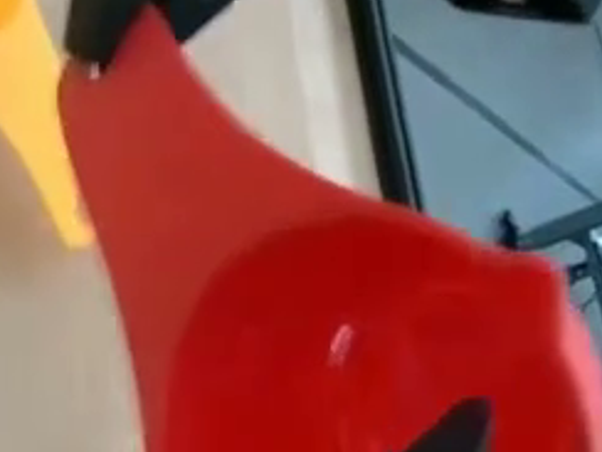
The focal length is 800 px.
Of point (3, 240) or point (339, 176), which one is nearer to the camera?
point (3, 240)

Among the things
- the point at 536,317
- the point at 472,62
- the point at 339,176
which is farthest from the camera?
the point at 472,62

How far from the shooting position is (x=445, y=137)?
268.2 cm

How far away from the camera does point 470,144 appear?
2.830 meters

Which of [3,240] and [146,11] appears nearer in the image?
[146,11]

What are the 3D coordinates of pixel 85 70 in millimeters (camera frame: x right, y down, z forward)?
(-37, -27, 155)

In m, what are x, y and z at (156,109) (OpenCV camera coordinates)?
(-0.022, -0.019, 0.141)

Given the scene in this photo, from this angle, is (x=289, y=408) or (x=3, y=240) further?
(x=3, y=240)

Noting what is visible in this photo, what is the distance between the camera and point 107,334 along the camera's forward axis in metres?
0.312

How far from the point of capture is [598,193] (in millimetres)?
3890

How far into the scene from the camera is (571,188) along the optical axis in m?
3.598

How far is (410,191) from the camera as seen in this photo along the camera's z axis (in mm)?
500

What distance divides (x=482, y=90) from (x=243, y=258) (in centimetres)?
312.3

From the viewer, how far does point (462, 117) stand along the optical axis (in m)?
2.857

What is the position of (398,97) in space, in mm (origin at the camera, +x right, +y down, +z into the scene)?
(66, -84, 533)

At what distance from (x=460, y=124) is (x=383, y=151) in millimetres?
2374

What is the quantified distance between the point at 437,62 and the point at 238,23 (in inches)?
97.74

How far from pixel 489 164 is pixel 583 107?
1580mm

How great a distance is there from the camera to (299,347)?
127mm

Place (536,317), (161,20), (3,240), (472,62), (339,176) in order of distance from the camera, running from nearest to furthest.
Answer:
(536,317) → (161,20) → (3,240) → (339,176) → (472,62)

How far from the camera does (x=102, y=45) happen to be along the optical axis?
0.154m

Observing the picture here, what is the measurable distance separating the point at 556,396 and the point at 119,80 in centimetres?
9.1

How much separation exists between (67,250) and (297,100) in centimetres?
19.5
